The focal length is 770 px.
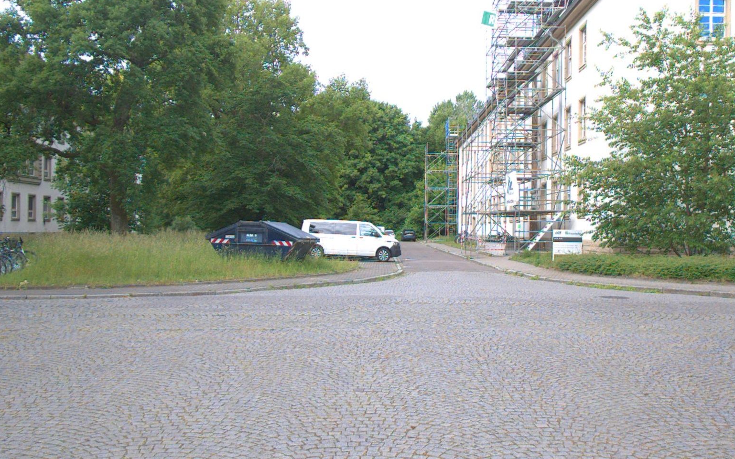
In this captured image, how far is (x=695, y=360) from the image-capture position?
9076 millimetres

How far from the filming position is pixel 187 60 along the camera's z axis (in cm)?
3990

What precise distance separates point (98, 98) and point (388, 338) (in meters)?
39.1

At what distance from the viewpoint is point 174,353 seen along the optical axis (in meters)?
9.55

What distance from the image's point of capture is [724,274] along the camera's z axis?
73.5 ft

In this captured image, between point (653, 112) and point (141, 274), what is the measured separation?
17797 mm

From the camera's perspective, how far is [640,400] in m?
6.93

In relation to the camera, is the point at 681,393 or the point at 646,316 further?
the point at 646,316

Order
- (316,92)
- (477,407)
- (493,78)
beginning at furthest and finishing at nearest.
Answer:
(316,92) → (493,78) → (477,407)

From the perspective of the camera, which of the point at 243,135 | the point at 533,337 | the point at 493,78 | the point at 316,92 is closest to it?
the point at 533,337

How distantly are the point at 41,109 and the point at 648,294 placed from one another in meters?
33.2

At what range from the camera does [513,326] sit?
1220 centimetres

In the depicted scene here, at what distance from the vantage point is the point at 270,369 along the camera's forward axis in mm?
8431

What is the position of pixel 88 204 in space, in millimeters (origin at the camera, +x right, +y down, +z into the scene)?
(-17520, -1507, 49365)

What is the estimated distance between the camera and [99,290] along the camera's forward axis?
1996 cm

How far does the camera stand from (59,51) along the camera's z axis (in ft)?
125

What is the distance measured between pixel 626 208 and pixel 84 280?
2191 centimetres

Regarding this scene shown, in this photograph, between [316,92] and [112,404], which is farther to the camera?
[316,92]

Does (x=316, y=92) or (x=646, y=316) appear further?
(x=316, y=92)

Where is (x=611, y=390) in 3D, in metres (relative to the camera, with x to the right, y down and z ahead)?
(2.35, 1.48, 7.33)

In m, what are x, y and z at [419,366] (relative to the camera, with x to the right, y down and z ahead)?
(0.58, 1.46, 8.62)

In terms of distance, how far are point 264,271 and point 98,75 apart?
26.7 m

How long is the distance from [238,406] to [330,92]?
5870cm
